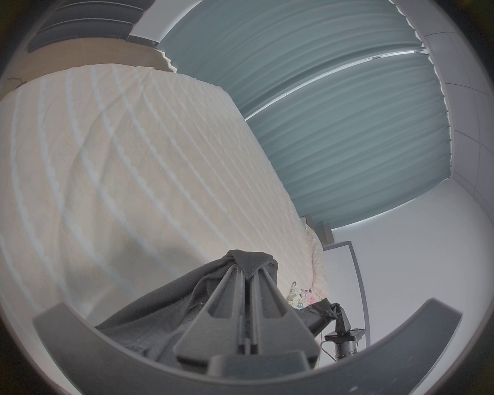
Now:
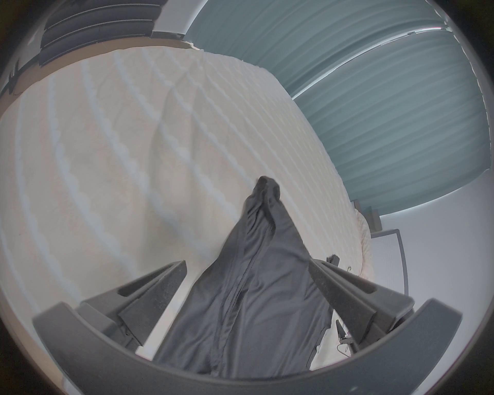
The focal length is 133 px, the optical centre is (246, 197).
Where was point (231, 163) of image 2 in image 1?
[139, 185]
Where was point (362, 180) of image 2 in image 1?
[313, 197]
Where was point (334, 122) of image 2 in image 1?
[286, 142]
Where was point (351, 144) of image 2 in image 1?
[302, 163]
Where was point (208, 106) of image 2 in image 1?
[131, 128]
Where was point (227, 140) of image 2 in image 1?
[141, 162]
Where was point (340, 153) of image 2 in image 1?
[291, 171]
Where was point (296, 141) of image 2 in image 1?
[233, 160]
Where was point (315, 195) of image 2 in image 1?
[246, 214]
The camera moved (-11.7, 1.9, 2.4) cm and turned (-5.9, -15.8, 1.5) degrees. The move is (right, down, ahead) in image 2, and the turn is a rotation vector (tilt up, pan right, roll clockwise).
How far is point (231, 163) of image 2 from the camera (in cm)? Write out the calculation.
Same point in image 1: (139, 185)
Lens distortion: too large to triangulate
Estimated depth ~ 24.3 cm
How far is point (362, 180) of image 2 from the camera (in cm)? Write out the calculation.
Same point in image 1: (313, 197)
Lens distortion: too large to triangulate
Estimated depth ~ 120.1 cm
